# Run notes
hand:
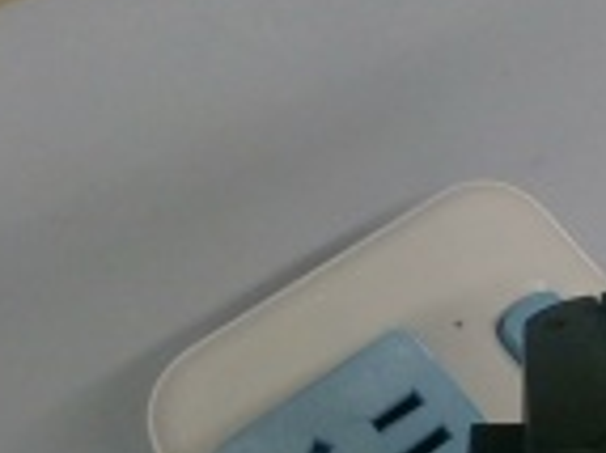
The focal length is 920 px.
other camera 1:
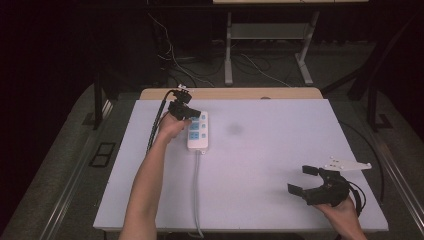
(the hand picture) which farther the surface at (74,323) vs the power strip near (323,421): the surface at (74,323)
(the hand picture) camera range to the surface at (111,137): 18.9 cm
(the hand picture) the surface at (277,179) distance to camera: 18.4 cm
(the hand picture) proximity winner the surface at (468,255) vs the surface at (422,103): the surface at (468,255)
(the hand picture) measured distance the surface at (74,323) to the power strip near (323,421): 5.9 cm
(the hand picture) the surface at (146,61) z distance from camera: 19.8 cm
